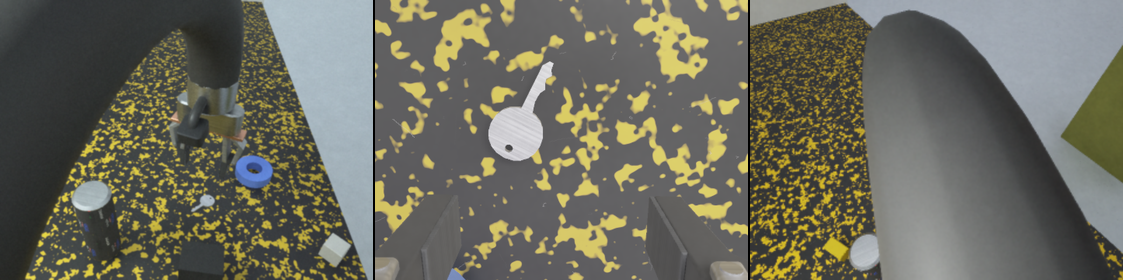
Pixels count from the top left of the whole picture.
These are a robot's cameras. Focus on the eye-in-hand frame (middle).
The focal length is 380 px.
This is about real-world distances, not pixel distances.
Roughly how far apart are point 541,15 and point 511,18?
0.014 metres

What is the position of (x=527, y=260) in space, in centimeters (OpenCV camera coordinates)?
(-1.8, 6.5, 20.6)

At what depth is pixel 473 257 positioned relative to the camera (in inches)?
8.06

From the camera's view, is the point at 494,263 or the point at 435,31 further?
the point at 494,263

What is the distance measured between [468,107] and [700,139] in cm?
11.5

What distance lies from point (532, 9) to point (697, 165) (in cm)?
11.1

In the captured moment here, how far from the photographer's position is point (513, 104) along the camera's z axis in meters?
0.184

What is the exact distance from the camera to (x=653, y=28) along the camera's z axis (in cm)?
17.8

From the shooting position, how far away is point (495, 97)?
183 millimetres

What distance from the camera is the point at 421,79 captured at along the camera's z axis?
180 mm

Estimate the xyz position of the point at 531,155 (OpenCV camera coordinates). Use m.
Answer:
(-0.015, 0.008, 0.191)

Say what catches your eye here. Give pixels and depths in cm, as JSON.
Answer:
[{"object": "key", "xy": [519, 124], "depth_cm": 18.4}]

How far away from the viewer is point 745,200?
20.1cm

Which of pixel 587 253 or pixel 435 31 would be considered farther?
pixel 587 253

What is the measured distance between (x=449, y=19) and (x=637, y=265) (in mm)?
158

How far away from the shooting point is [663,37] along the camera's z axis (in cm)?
17.9

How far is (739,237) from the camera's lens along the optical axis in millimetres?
207
